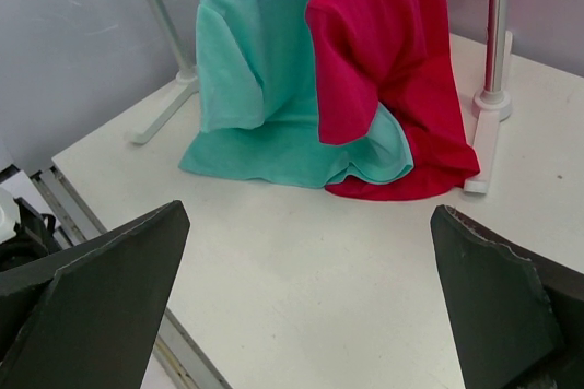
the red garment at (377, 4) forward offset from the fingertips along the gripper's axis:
37.9 cm
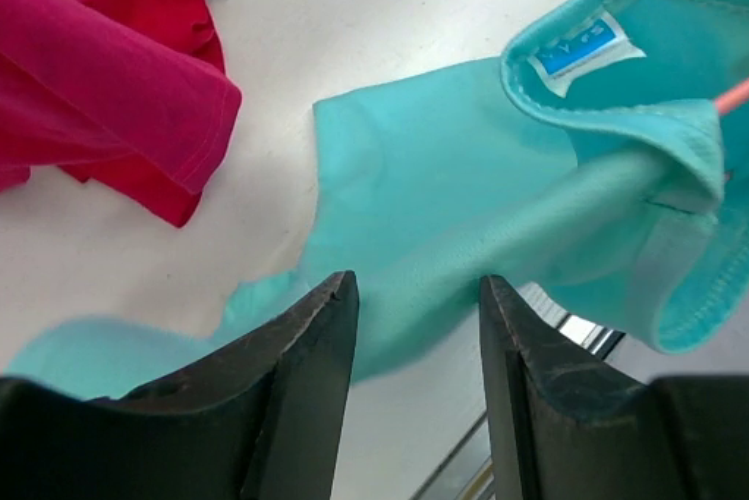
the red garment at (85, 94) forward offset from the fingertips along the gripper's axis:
10.5 cm
